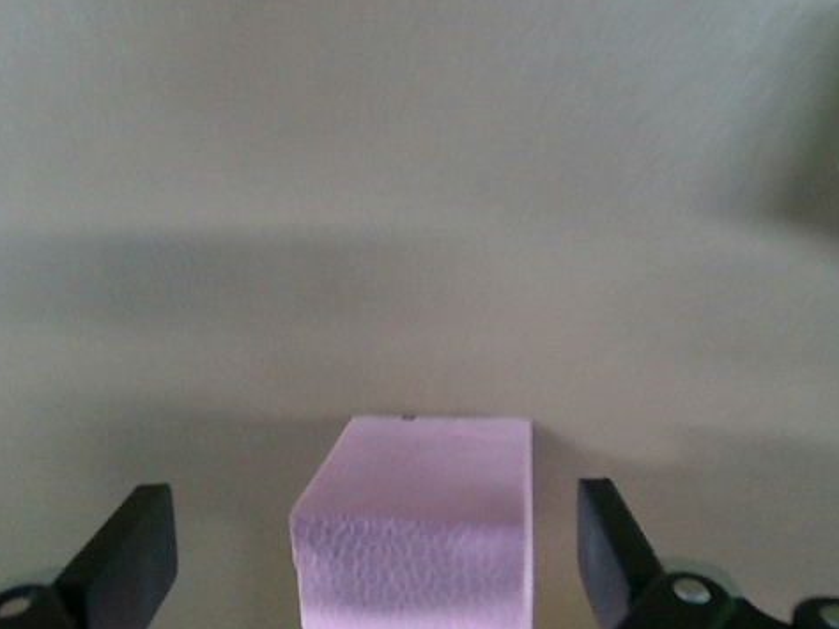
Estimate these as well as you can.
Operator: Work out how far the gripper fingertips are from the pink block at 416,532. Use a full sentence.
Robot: Right now, the pink block at 416,532 is 1.7cm from the gripper tips.
